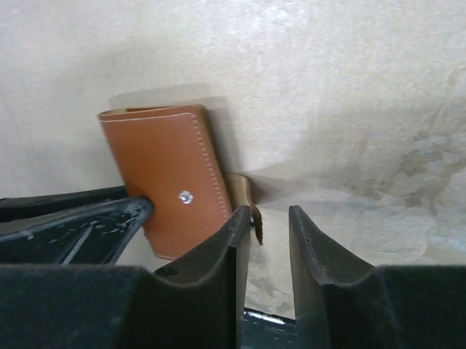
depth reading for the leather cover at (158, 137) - 170 mm
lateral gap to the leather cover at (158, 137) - left: 60 mm
